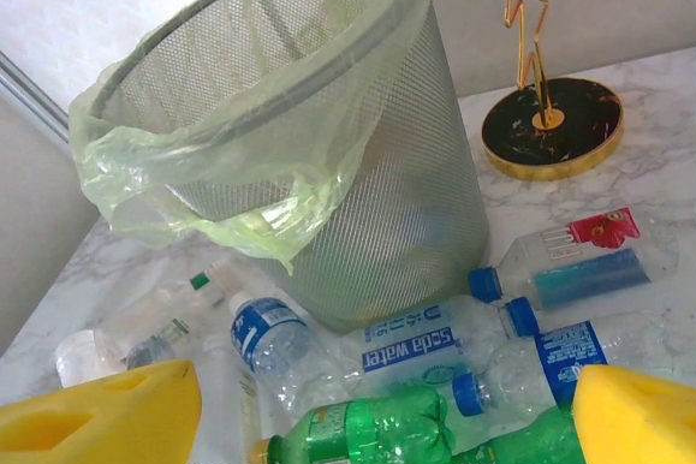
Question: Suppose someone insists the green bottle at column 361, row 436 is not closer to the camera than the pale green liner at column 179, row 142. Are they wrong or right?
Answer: right

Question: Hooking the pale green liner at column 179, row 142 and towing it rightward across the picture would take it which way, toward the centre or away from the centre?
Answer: toward the centre

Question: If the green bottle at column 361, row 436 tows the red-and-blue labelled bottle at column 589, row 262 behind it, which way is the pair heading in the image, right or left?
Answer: left

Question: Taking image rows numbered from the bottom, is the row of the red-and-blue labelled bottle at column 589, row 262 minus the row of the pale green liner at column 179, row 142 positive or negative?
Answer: negative

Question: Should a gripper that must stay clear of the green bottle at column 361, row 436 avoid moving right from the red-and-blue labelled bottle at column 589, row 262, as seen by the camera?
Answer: no

